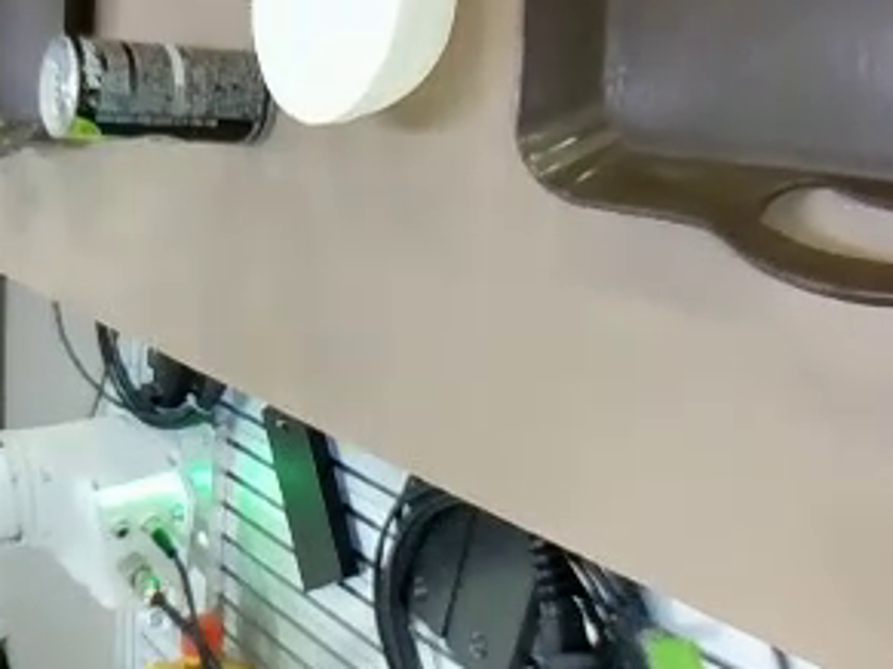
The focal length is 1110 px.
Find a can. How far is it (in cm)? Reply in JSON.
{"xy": [102, 87], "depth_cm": 51.8}
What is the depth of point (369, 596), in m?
0.790
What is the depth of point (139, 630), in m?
1.128
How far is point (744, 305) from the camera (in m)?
0.339
